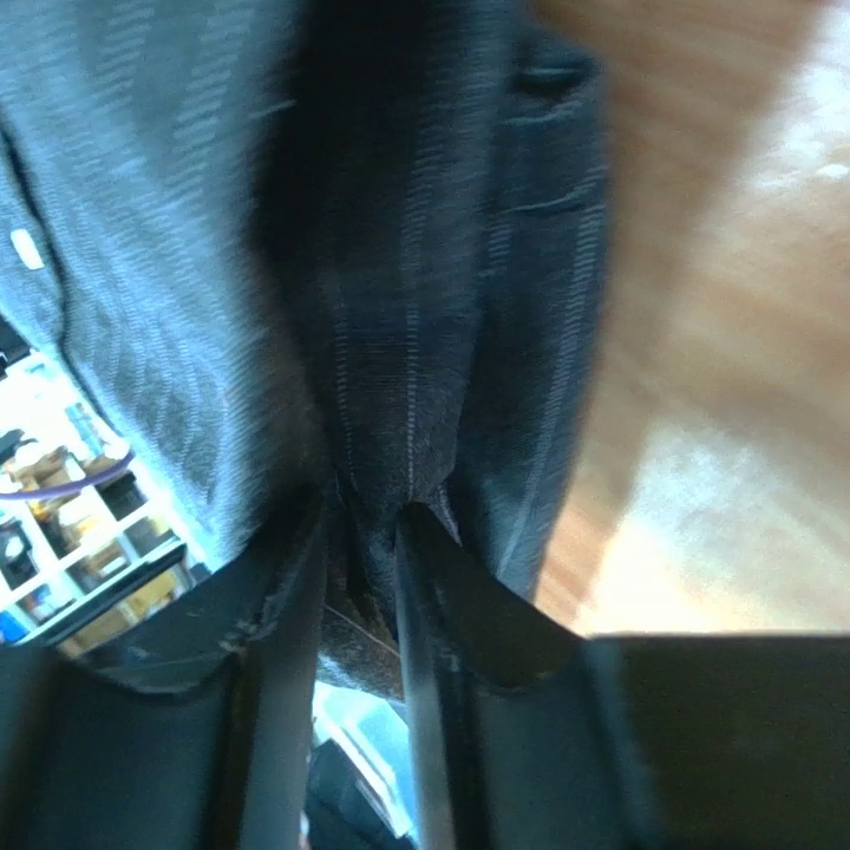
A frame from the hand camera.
[request] Is my end effector aligned on the cloth at pixel (261,193) inside 26 millimetres?
[reply] no
